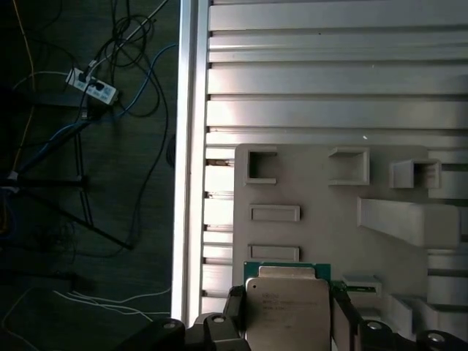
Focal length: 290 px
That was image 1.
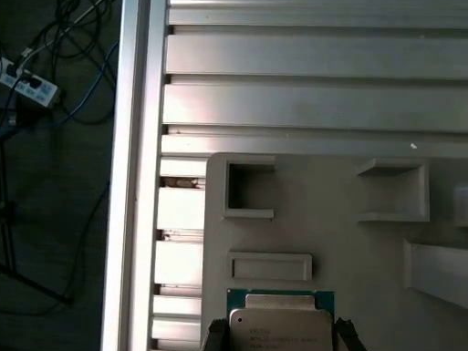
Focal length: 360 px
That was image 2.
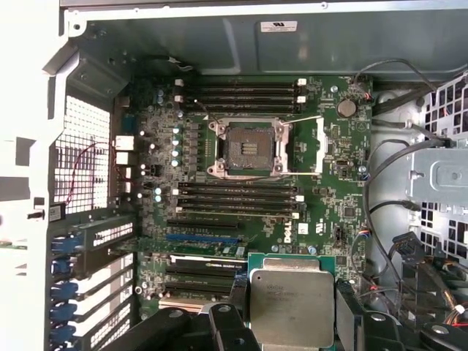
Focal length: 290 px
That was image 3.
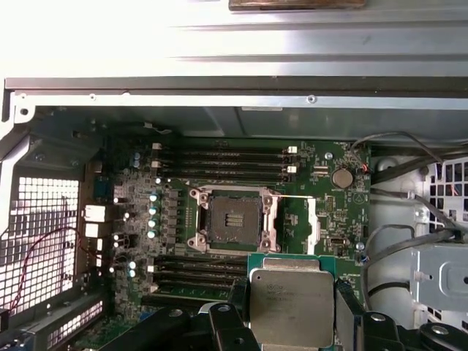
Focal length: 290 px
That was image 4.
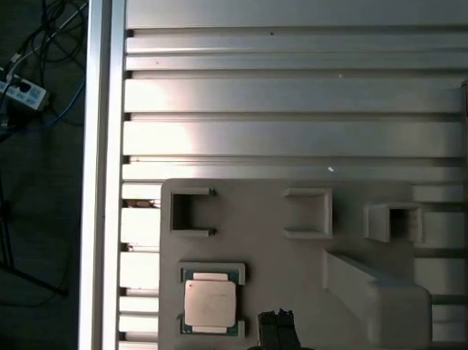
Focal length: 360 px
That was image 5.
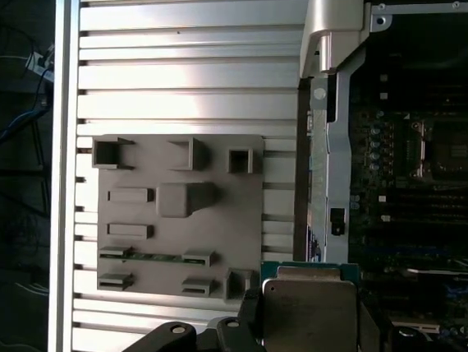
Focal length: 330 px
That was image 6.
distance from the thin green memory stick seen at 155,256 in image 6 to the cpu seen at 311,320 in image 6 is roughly 12.3 inches
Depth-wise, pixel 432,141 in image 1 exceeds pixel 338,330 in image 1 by 7.9 inches.
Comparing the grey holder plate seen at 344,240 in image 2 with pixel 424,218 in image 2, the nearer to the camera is pixel 424,218 in image 2.
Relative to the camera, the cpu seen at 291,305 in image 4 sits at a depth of 5.7 inches.
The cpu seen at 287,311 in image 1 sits 5.4 inches from the camera.
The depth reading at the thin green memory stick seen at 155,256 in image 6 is 16.4 inches.
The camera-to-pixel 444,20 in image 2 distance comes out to 10.8 inches.
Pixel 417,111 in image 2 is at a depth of 10.5 inches.
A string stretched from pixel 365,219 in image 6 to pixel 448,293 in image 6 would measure 4.8 inches.
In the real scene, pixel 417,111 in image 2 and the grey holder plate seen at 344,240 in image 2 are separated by 4.3 inches, point to point.
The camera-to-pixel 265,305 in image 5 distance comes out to 12.2 inches.
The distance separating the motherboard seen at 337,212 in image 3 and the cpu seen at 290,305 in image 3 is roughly 8.7 inches.
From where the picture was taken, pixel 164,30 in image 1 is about 49.0 inches away.
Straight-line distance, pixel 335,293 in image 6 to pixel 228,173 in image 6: 11.1 inches.
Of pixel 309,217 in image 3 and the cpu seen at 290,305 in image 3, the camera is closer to the cpu seen at 290,305 in image 3.
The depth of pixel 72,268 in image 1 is 50.7 inches.
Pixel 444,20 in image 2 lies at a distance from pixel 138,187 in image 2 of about 10.3 inches.
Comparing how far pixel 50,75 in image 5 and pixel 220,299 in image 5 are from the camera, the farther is pixel 50,75 in image 5.
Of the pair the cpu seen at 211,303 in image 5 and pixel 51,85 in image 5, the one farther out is pixel 51,85 in image 5.
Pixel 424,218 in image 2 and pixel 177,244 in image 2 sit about 6.6 inches from each other.
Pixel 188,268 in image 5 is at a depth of 11.9 inches.
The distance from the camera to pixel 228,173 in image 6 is 16.2 inches.
